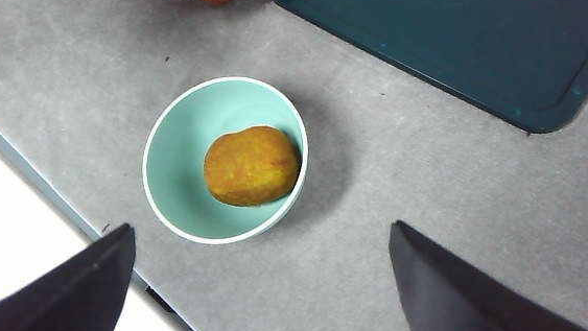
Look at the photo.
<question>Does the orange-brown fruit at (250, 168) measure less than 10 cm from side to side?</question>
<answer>Yes.</answer>
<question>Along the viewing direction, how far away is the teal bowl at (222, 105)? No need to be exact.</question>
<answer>The z-distance from the camera to the teal bowl at (222, 105) is 37 cm.</answer>
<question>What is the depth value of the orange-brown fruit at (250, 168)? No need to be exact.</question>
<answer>Relative to the camera, the orange-brown fruit at (250, 168) sits at a depth of 33 cm.</answer>
